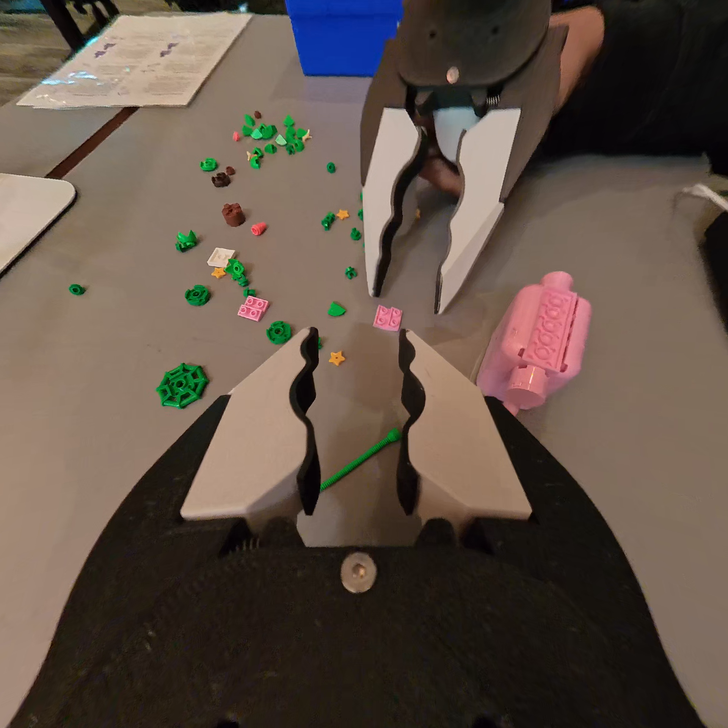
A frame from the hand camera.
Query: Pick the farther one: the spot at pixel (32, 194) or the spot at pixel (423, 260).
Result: the spot at pixel (32, 194)
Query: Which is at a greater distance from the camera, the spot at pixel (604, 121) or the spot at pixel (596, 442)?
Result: the spot at pixel (604, 121)
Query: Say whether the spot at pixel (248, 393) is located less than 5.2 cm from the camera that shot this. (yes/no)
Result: no
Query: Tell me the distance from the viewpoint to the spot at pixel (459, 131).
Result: 17.7 cm
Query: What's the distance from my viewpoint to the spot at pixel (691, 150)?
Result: 26.7 cm
